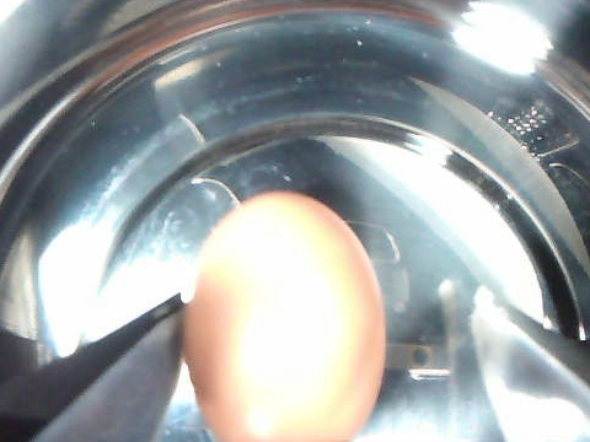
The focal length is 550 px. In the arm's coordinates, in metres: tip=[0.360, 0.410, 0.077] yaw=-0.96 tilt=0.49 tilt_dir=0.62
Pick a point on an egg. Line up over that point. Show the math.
Egg: at (284, 328)
Spot straight below the gripper: (332, 304)
Offset right in the picture ≈ -0.008 m
Offset up in the picture ≈ -0.001 m
Picture right, in the arm's axes = (cos(yaw), sin(yaw)) = (cos(-0.96), sin(-0.96)) = (0.574, -0.819)
Picture up, in the arm's axes = (-sin(yaw), cos(yaw)) = (0.819, 0.574)
Move = offset right × picture right + offset up × picture up = -0.008 × (0.574, -0.819) + (-0.001) × (0.819, 0.574) = (-0.005, 0.006) m
Goal = tip + move = (0.360, 0.410) + (-0.005, 0.006) = (0.355, 0.416) m
Length of the move = √((-0.005)² + 0.006²) = 0.008 m
Lined up to begin with (within 0.02 m)? 0.008 < 0.02, so yes
